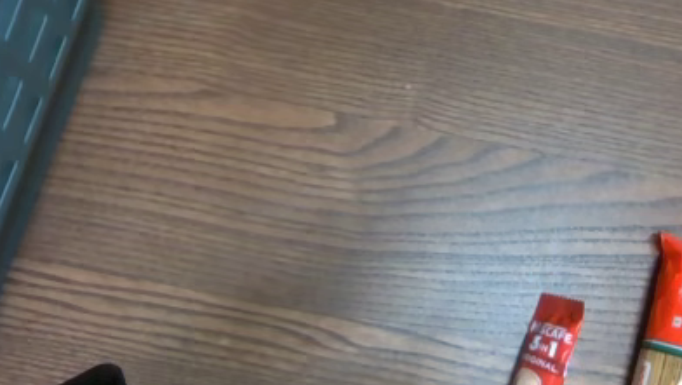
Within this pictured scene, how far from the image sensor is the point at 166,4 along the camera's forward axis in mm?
385

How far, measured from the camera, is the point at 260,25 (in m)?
0.376

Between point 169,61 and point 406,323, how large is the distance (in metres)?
0.220

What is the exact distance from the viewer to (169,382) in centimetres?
33.2

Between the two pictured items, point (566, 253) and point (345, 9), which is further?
point (345, 9)

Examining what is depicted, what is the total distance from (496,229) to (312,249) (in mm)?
111

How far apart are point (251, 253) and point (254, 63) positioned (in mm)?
121

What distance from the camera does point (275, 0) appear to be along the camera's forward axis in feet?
1.245

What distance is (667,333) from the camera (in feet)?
0.950

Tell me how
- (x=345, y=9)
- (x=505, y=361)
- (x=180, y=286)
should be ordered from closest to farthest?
(x=505, y=361) < (x=180, y=286) < (x=345, y=9)

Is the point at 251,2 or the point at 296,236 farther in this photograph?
the point at 251,2

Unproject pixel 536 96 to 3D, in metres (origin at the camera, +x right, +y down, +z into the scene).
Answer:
(0.126, -0.062, 0.350)

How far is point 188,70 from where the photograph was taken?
0.373m

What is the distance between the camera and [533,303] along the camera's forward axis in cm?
32.2

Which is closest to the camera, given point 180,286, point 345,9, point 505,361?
point 505,361

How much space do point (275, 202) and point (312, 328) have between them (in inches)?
3.05

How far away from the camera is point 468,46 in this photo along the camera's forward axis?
361mm

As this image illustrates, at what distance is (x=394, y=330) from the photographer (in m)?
0.326

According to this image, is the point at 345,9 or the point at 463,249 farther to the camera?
the point at 345,9

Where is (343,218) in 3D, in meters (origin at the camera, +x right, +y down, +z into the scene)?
(0.003, 0.016, 0.343)

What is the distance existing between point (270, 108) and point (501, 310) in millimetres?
188

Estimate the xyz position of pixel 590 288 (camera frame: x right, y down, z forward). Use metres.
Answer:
(0.149, 0.057, 0.320)

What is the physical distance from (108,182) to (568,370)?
29.5 cm
